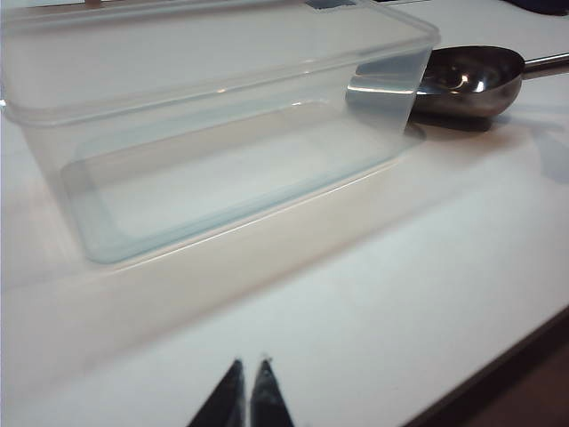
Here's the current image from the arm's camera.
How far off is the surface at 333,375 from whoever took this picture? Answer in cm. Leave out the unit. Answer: 20.8
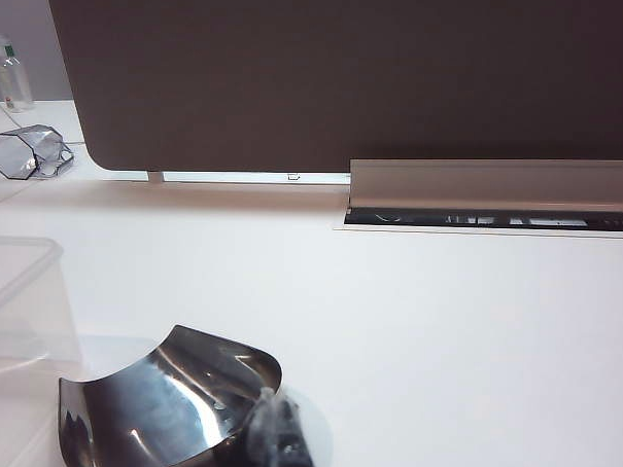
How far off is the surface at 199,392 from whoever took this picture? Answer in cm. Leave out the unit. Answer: 34.0
